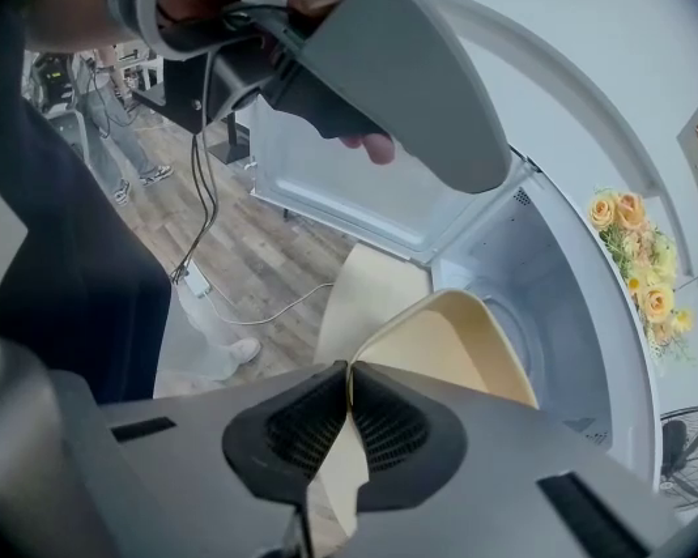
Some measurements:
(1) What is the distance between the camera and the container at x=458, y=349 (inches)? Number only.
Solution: 5.8
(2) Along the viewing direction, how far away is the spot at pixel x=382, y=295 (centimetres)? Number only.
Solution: 32.3
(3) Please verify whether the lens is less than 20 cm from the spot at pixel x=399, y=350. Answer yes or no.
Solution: Yes.
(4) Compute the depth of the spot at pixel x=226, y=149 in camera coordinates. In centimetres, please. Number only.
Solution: 137.1
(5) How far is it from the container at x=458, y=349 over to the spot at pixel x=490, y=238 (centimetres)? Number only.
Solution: 25.1
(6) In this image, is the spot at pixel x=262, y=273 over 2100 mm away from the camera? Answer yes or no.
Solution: No.
